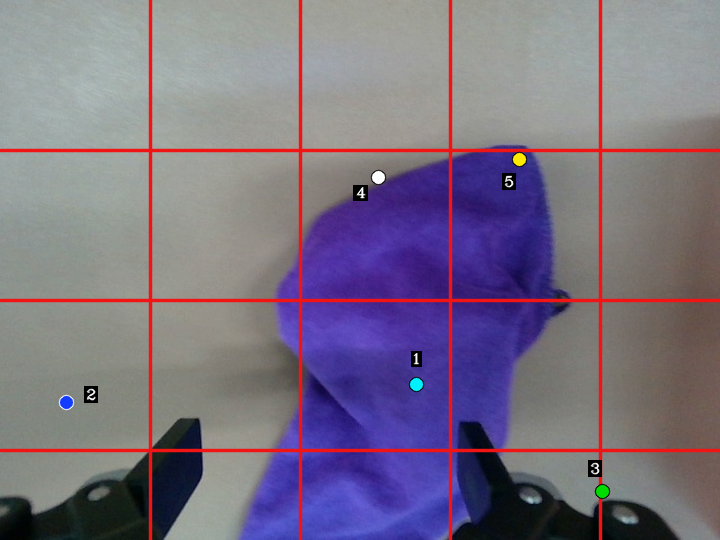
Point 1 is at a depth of 187 millimeters.
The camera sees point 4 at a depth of 197 millimeters.
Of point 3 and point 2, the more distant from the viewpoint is point 3.
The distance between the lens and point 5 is 191 millimeters.
